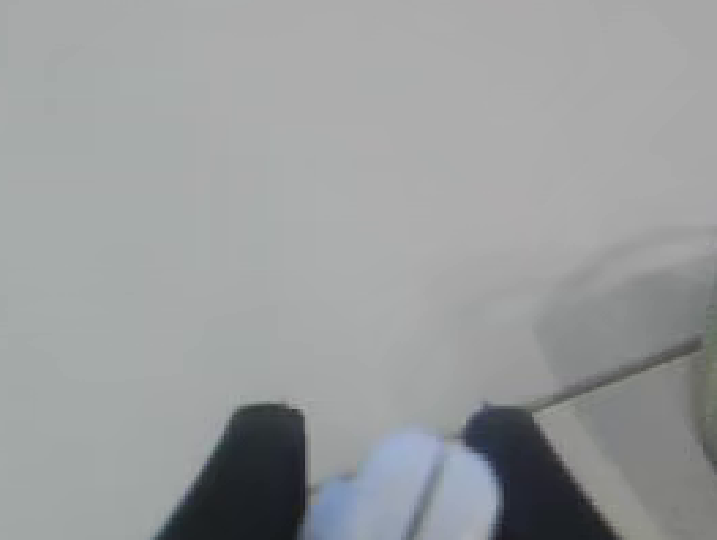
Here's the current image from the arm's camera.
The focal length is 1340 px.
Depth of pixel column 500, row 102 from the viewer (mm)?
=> 651 millimeters
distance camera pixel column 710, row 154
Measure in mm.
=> 640 millimeters
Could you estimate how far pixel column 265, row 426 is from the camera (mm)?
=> 115 millimeters
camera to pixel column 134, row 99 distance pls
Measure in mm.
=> 624 millimeters
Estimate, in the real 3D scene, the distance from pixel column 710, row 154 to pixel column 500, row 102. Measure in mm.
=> 103 millimeters
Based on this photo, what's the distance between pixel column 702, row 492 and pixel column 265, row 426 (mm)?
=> 416 millimeters
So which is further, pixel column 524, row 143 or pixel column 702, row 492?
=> pixel column 524, row 143
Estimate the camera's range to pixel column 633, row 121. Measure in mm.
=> 650 millimeters
